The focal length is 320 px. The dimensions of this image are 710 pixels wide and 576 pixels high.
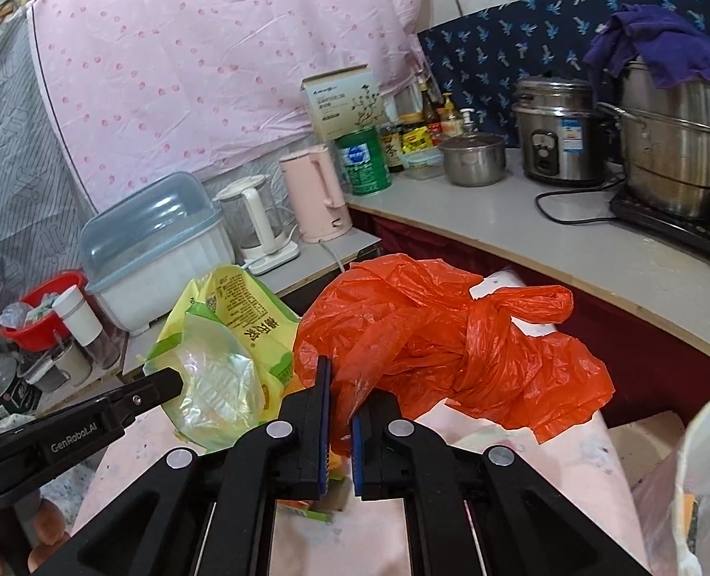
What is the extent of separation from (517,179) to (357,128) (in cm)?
46.2

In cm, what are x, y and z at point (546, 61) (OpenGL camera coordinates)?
(57.4, 66.2, -64.1)

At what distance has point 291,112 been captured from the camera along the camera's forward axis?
2.965ft

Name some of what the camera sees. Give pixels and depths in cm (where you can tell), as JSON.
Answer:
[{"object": "red basin", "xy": [44, 312]}, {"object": "crumpled orange plastic bag", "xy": [442, 343], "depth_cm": 11.8}]

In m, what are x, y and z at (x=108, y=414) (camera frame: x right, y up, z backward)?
(-0.100, -0.052, -0.096)

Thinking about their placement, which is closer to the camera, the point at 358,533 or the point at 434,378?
the point at 434,378

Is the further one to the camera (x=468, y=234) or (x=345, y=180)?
(x=345, y=180)

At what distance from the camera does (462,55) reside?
2.913ft

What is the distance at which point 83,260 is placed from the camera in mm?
590

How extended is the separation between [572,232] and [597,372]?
471mm

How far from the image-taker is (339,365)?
0.114m

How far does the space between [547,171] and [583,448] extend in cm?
63.2

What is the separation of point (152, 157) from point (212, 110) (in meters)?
0.221

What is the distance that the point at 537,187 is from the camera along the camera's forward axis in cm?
66.2

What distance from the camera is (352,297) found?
0.454ft

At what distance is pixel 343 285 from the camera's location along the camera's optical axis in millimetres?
147

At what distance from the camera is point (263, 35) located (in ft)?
2.388

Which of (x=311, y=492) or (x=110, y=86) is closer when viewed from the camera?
(x=311, y=492)
